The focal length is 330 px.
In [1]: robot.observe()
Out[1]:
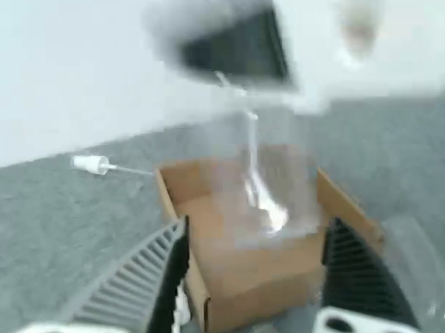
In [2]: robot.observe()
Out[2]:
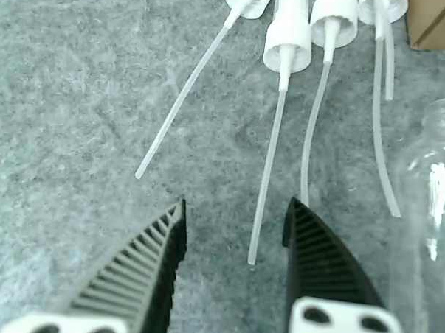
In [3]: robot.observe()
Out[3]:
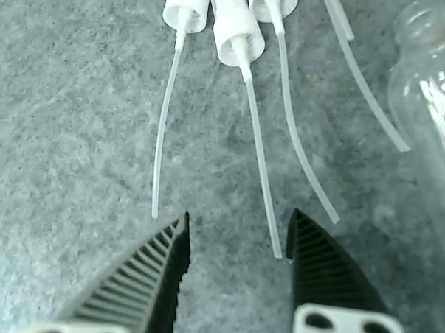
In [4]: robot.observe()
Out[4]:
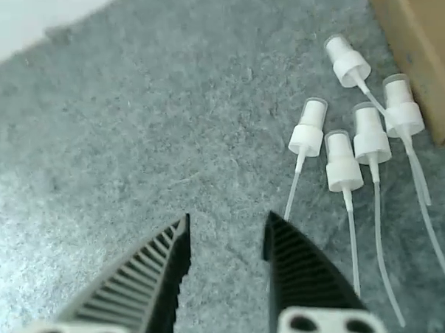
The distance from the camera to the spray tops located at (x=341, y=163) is 23.2 cm.
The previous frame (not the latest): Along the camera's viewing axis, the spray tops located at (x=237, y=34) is 16.2 cm out.
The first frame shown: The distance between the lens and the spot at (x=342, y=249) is 9.9 cm.
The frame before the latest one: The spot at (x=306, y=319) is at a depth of 7.6 cm.
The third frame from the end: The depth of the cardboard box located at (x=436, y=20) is 15.7 cm.
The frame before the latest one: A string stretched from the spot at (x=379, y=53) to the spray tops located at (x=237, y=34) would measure 6.5 cm.
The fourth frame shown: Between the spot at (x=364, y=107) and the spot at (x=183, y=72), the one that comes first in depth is the spot at (x=364, y=107).
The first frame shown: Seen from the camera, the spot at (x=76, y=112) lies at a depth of 55.1 cm.
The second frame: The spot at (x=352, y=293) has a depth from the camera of 8.8 cm.
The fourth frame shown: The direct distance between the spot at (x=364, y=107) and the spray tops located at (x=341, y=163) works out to 5.1 cm.
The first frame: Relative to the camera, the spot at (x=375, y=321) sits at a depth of 7.2 cm.
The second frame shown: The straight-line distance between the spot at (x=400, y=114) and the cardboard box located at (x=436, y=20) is 4.5 cm.
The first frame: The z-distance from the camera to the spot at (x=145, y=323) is 7.7 cm.
